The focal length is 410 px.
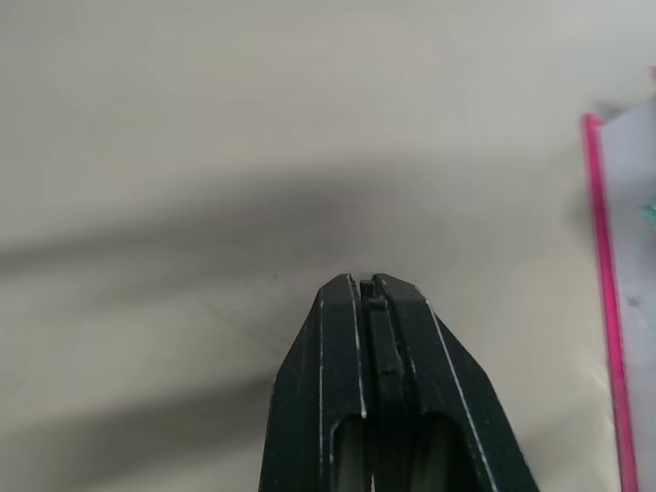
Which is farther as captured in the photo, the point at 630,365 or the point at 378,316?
the point at 630,365

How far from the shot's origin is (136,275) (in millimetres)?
93

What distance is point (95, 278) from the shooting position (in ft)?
0.298

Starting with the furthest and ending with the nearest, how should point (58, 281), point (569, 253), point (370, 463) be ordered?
point (569, 253) → point (58, 281) → point (370, 463)

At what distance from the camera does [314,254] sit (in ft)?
0.345

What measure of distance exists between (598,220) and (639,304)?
29mm

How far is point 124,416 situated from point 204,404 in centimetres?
1.6

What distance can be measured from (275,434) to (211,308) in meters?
0.045

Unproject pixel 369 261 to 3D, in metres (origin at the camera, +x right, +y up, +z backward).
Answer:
(0.013, -0.004, -0.108)

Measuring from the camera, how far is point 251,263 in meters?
0.101

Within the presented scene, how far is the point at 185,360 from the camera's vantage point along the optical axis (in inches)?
3.56

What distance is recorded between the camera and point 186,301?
0.309 feet

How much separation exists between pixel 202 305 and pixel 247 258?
16 millimetres

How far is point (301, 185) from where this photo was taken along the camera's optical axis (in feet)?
0.359

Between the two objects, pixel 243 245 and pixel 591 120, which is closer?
pixel 243 245

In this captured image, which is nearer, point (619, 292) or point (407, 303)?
point (407, 303)

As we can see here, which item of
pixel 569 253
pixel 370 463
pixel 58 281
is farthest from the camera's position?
pixel 569 253

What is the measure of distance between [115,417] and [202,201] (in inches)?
2.06

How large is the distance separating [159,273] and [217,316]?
17mm

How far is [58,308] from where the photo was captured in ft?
0.286

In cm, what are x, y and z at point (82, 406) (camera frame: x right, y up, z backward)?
(-5.0, -3.3, -8.3)

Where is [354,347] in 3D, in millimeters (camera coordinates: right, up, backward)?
(5, -17, -67)

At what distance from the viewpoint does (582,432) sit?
10.5cm
